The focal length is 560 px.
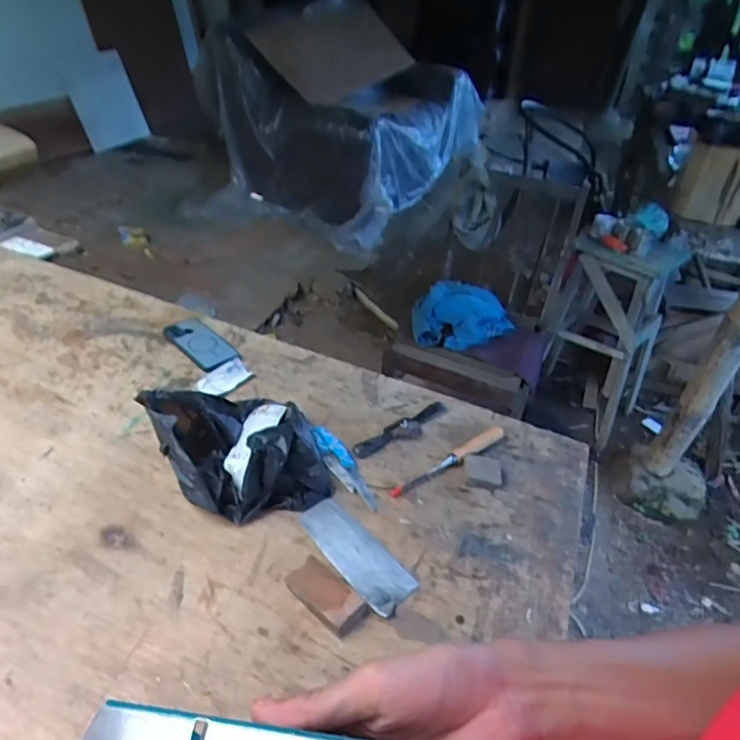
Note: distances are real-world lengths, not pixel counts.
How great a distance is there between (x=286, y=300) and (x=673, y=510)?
6.450ft

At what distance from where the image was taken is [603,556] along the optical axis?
1.820 m

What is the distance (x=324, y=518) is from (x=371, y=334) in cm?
205.1

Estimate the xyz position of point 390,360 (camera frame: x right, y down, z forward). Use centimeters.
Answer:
(6.3, -3.1, 174.8)

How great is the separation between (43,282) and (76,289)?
0.085 m

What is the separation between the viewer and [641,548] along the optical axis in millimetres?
1858

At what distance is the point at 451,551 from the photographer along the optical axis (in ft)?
2.582

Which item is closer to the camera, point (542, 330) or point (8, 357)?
point (8, 357)

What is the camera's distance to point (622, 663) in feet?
1.045

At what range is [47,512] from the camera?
0.775 metres

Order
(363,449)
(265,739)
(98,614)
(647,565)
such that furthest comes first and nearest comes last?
(647,565), (363,449), (98,614), (265,739)

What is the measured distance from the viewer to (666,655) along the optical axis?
1.092ft

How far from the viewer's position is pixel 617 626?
5.437 feet

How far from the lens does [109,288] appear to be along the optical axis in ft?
4.067

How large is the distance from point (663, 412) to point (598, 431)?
21.07 inches

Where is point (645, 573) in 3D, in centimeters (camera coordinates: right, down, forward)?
(89.4, 66.1, 180.0)

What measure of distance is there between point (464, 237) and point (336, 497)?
1425 millimetres

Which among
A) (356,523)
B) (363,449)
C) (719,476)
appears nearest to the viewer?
(356,523)

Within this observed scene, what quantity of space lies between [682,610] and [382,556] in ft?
4.609

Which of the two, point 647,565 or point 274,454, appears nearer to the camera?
point 274,454

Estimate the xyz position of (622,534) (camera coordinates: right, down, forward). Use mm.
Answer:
(852, 554, 1872)

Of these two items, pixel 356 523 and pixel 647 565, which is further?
pixel 647 565

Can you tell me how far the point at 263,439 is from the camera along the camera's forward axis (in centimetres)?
78.1
